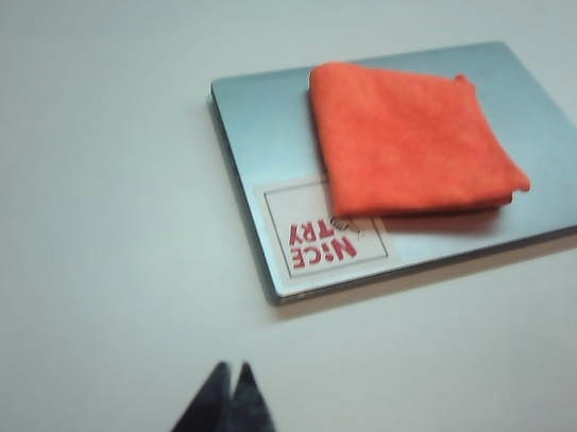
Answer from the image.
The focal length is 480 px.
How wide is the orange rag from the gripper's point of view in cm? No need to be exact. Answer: Looks like 15 centimetres.
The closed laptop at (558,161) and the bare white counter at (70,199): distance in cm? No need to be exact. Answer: Approximately 42 centimetres.
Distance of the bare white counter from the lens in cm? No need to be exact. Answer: That's 39 centimetres.
